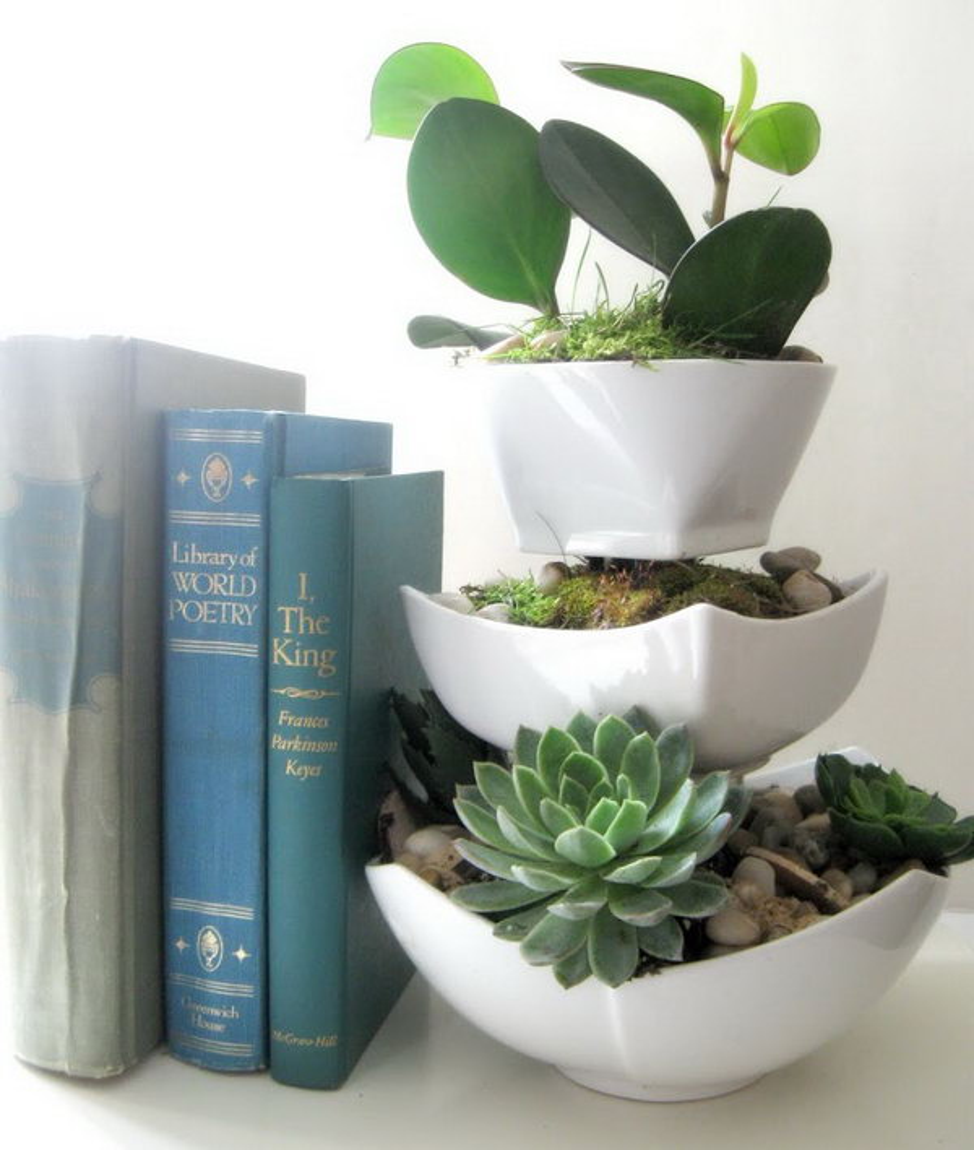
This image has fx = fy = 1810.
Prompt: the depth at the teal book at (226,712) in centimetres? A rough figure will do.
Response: 61 centimeters

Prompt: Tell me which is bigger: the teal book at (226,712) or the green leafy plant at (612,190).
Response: The teal book

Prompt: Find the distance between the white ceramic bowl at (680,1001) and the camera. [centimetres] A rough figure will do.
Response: 55 centimeters

